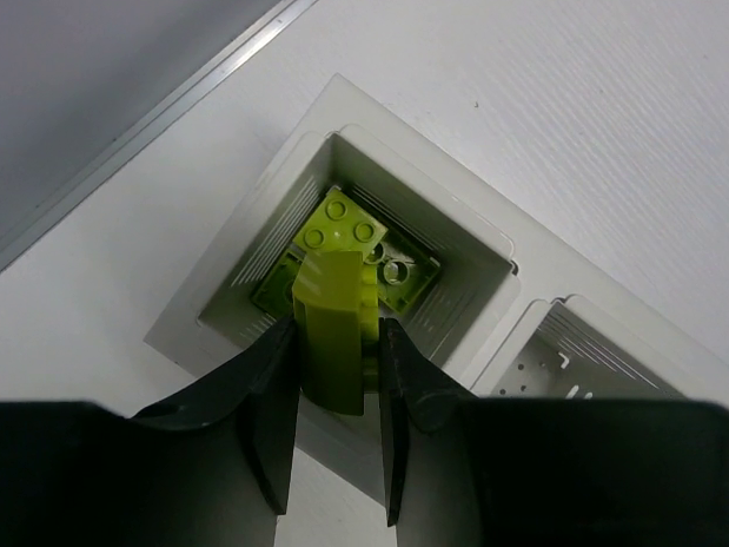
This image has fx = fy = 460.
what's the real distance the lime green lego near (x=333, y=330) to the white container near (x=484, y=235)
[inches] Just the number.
2.4
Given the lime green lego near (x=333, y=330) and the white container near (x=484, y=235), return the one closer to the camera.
lime green lego
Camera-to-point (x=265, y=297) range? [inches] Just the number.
8.6
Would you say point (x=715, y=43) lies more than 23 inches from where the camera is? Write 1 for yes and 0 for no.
0
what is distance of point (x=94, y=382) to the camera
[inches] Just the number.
10.8
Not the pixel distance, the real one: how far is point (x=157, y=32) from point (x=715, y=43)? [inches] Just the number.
13.2
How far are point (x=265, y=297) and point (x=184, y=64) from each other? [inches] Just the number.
6.5
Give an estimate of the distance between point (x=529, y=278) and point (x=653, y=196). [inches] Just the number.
7.5
